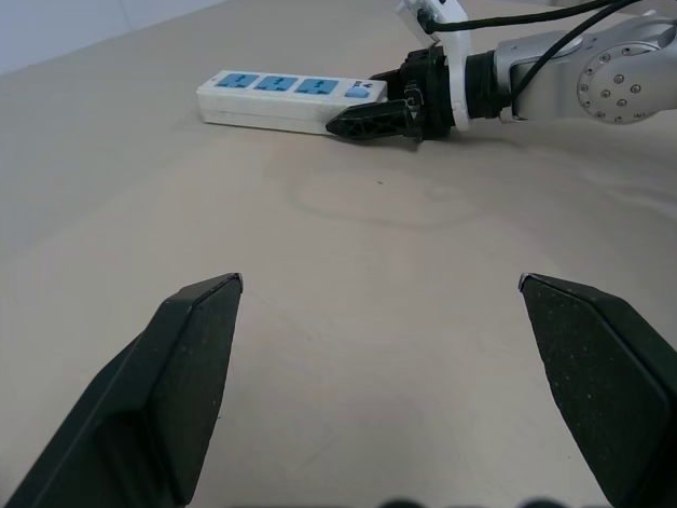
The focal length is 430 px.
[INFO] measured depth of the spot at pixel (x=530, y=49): 30.6 centimeters
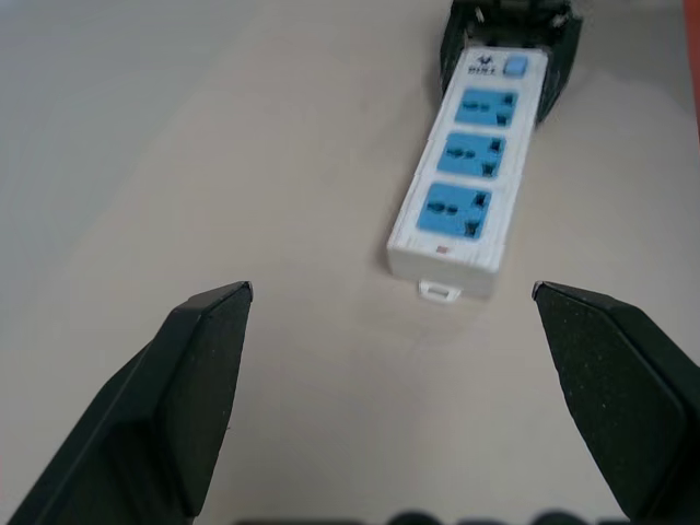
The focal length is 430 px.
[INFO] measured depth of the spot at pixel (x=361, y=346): 22.4 centimeters
